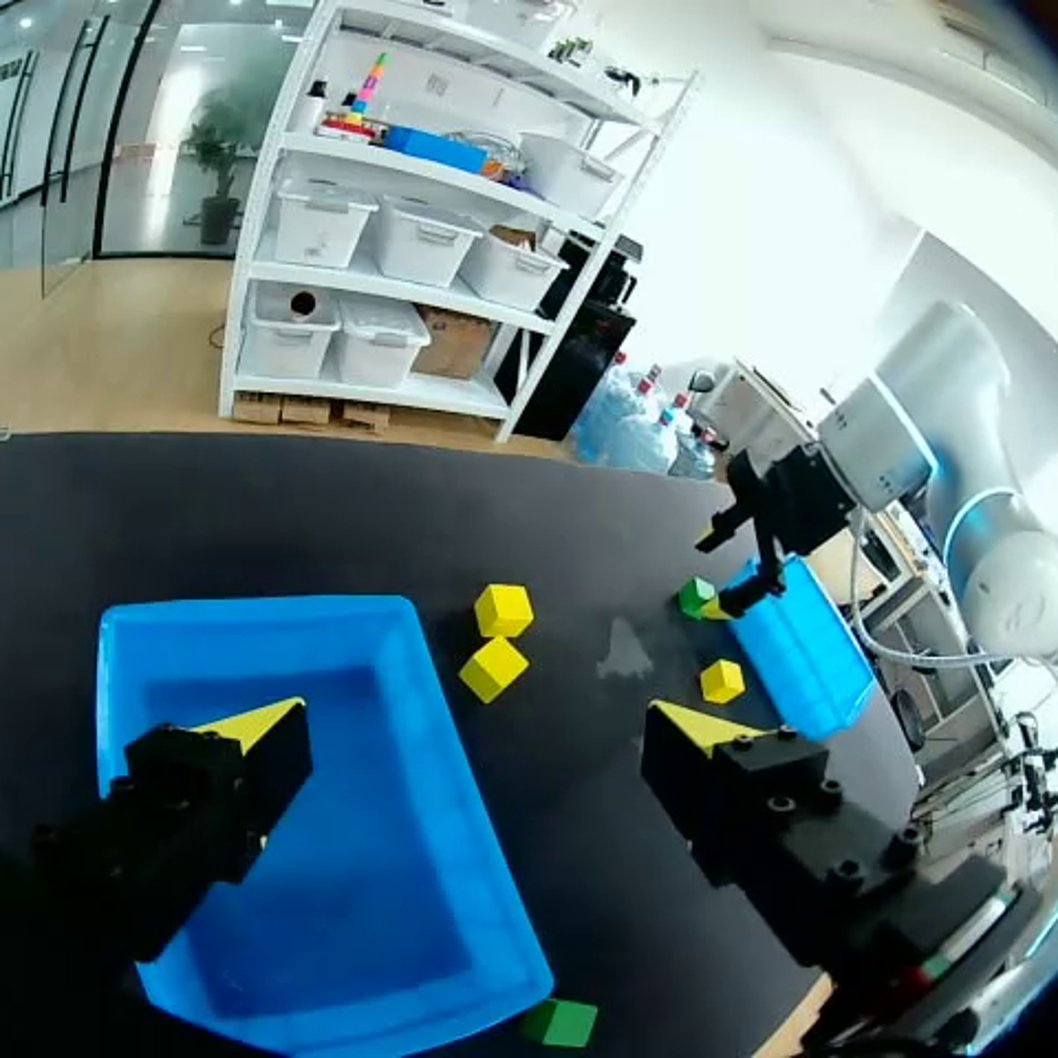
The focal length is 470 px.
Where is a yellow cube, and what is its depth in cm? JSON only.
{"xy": [494, 662], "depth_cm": 30.0}
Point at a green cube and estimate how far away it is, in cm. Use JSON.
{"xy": [697, 594], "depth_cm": 44.8}
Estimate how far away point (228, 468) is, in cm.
35.0
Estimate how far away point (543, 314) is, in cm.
156.1
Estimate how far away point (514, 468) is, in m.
0.509
